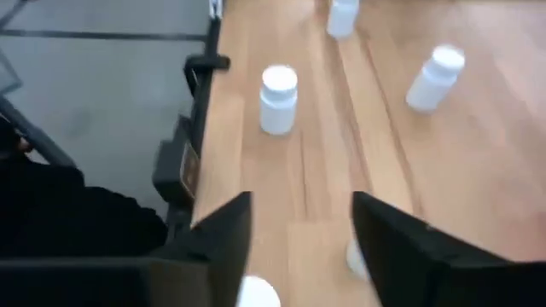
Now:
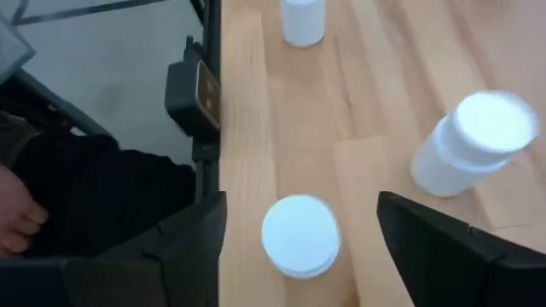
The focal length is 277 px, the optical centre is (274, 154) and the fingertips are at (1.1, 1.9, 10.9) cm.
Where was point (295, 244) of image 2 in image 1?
out of view
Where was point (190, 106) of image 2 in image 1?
[174, 181]
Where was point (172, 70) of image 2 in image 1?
[164, 147]
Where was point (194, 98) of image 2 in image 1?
[179, 176]
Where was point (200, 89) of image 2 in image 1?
[185, 167]
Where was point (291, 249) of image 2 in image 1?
out of view
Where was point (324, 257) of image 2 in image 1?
out of view
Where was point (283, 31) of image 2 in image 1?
[260, 118]
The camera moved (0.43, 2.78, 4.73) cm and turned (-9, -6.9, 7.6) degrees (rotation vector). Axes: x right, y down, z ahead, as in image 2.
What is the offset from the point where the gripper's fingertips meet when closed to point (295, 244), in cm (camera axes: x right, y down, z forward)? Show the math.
In image 1: out of view, so can't triangulate
Estimated depth ≈ 12.2 cm
Right of the camera = (x − centre x) × depth / focal length = (295 − 274) × 12.2 / 277 = 0.9 cm
Down from the camera = (y − centre y) × depth / focal length = (244 − 154) × 12.2 / 277 = 4.0 cm
Offset = (right, down, depth) − fingertips = (0.9, 4.0, 12.2) − (1.1, 1.9, 10.9) = (-0.2, 2.1, 1.3) cm
Between the fingers? no
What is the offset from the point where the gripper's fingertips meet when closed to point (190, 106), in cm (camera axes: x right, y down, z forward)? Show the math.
In image 1: (174, 181)
Lens distortion: small
Corrected for the turn = (174, 181) rotated by (9, 6.9, -7.6) degrees = (212, 148)
Parallax in y = 148 − 106 = 42 px
Pixels from centre = 148 − 154 = -6 px
Depth = (focal length × move down − pixels from centre × move ahead) / parallax = (277 × 2.78 − (-6) × 4.73) / 42 = (770.06 − (-28.38)) / 42 = 798.44 / 42 = 19.0 cm
Right of the camera = (x − centre x) × depth / focal length = (190 − 274) × 19.0 / 277 = -5.8 cm
Down from the camera = (y − centre y) × depth / focal length = (106 − 154) × 19.0 / 277 = -3.3 cm
Offset = (right, down, depth) − fingertips = (-5.8, -3.3, 19.0) − (1.1, 1.9, 10.9) = (-6.9, -5.2, 8.1) cm
Between the fingers? no
